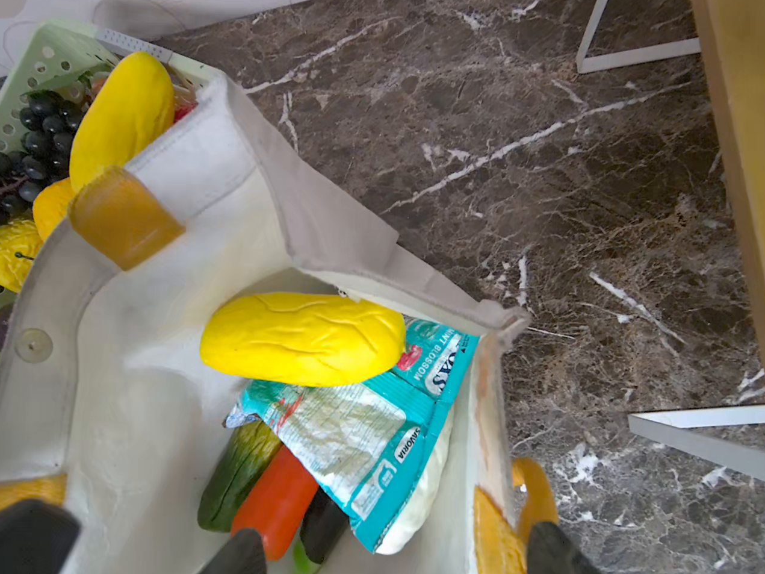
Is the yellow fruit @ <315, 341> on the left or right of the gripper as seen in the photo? left
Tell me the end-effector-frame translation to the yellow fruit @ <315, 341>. left 4.1cm / down 2.0cm / forward 12.5cm
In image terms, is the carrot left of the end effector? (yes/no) yes
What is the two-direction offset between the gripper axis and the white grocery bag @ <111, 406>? left 14.1cm / down 4.1cm
